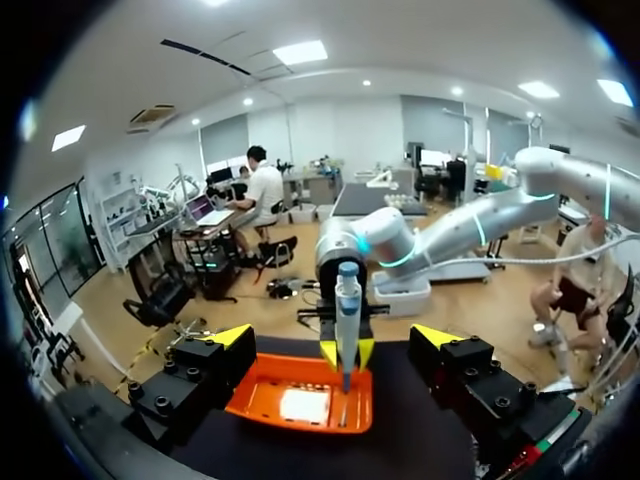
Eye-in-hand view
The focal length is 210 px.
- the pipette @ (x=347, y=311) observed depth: 18.9 cm
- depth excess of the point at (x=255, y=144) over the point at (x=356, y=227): 415.7 cm
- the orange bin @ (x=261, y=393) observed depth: 40.3 cm
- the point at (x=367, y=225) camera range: 43.4 cm
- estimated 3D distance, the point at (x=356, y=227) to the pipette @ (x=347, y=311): 28.8 cm
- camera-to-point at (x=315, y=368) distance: 40.1 cm
